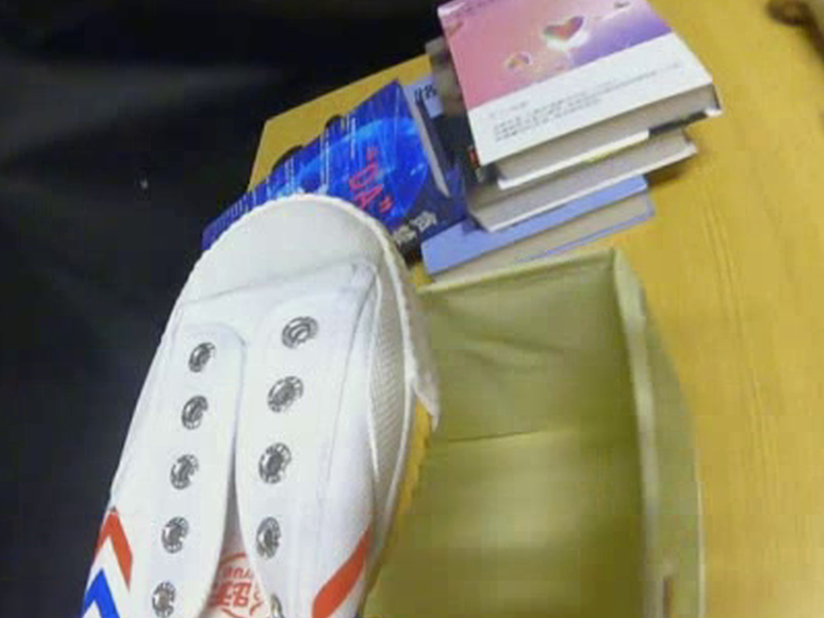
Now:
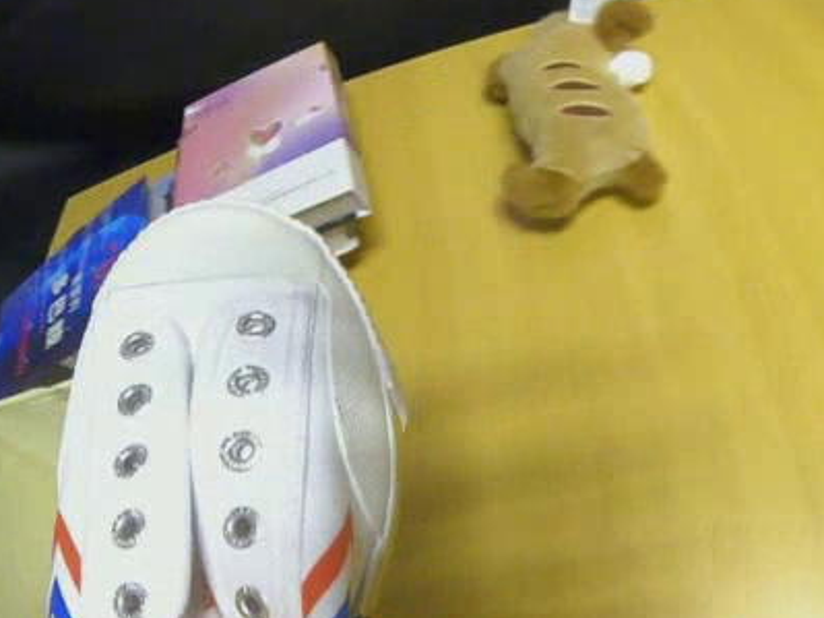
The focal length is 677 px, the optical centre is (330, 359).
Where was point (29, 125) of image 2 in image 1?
[224, 43]
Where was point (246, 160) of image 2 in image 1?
[549, 53]
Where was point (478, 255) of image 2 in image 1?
[811, 172]
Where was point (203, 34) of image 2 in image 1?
out of view
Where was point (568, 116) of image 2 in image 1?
out of view
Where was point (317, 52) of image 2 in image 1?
out of view
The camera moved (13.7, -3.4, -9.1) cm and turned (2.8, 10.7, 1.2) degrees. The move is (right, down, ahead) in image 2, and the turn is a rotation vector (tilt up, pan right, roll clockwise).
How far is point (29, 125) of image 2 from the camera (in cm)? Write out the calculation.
In image 1: (224, 43)
Lens distortion: too large to triangulate
Depth ≈ 75.4 cm
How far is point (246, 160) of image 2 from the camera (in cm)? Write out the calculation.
In image 1: (549, 53)
Lens distortion: too large to triangulate
Depth ≈ 52.4 cm
